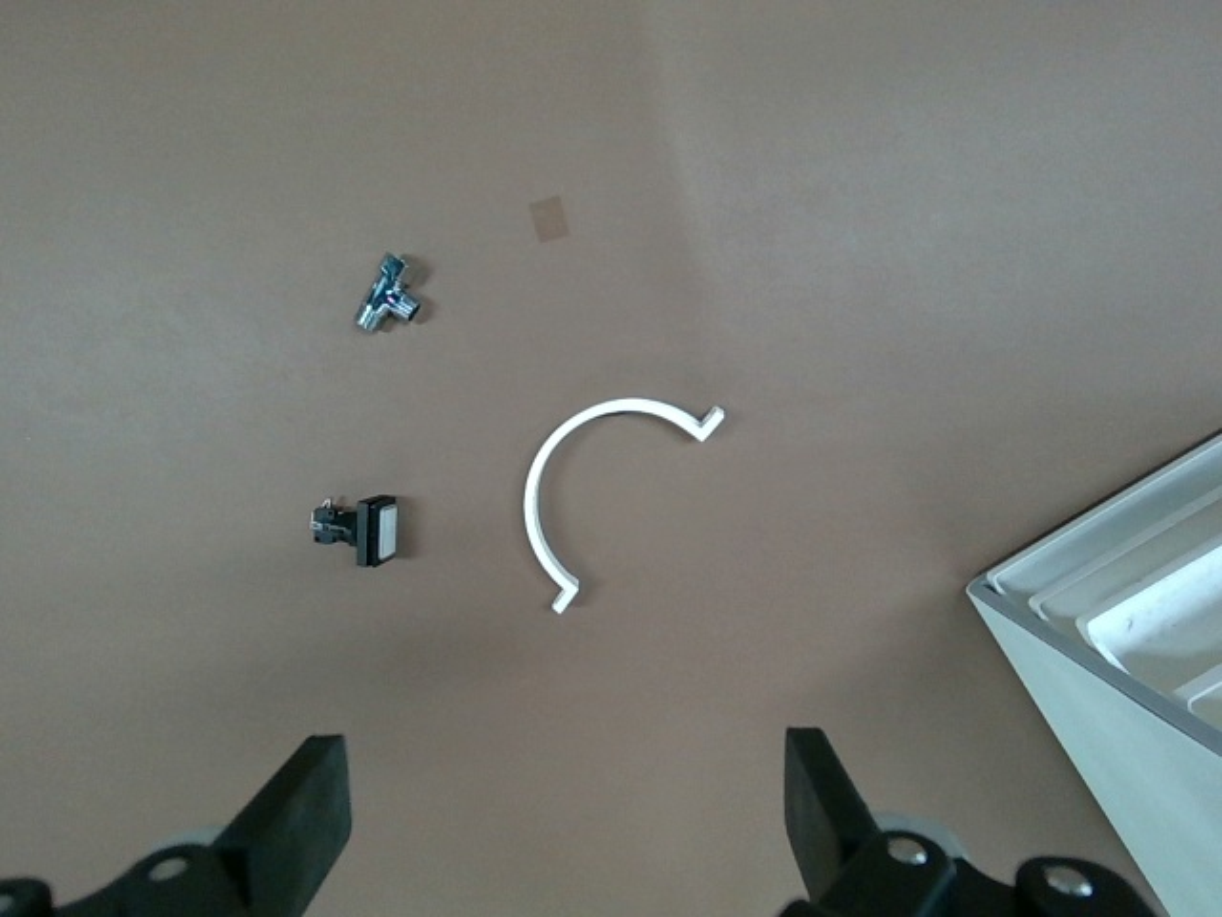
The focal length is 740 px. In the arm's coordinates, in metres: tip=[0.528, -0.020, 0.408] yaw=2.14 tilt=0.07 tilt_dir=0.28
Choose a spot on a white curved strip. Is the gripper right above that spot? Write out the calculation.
White curved strip: at (625, 405)
Where the gripper would land: (614, 466)
Gap right in the picture: about 0.009 m
Gap up in the picture: about 0.046 m
Picture right, in the arm's axes = (cos(yaw), sin(yaw)) = (cos(2.14), sin(2.14)) = (-0.539, 0.842)
Picture up, in the arm's axes = (-sin(yaw), cos(yaw)) = (-0.842, -0.539)
Move = gap right * picture right + gap up * picture up = 0.009 * (-0.539, 0.842) + 0.046 * (-0.842, -0.539) = (-0.044, -0.017) m
New position = tip + move = (0.528, -0.020) + (-0.044, -0.017) = (0.484, -0.037) m
Distance to move = sqrt((-0.044)^2 + (-0.017)^2) = 0.047 m
Lined up (within 0.02 m)? 0.047 >= 0.02, so no
